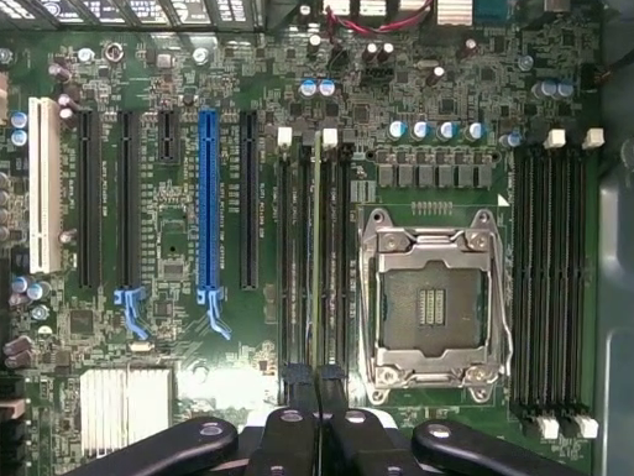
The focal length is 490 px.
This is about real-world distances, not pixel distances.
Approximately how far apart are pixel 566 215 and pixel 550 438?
0.121 metres

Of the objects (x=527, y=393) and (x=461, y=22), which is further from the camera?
(x=527, y=393)

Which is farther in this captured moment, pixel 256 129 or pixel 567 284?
pixel 567 284

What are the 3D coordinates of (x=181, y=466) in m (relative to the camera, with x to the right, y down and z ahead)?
(-0.025, 0.042, 0.089)

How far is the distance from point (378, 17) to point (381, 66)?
0.024m

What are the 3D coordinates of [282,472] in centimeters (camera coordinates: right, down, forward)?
(-0.6, 4.1, 8.6)

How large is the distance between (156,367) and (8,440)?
81 millimetres

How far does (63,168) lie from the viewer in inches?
9.54

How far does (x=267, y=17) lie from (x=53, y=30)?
4.33 inches

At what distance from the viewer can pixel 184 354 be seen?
0.827 feet

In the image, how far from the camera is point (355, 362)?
10.17 inches

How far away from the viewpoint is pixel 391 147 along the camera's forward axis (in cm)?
25.6

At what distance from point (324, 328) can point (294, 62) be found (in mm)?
139

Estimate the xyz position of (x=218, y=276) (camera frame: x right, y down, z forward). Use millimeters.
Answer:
(-51, 20, 248)

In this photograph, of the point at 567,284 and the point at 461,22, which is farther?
the point at 567,284

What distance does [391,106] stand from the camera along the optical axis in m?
0.255

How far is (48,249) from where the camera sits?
23.1 cm

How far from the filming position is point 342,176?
25.3 cm

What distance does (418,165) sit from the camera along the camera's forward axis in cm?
25.6

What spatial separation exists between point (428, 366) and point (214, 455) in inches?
7.20

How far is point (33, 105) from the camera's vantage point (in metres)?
0.225
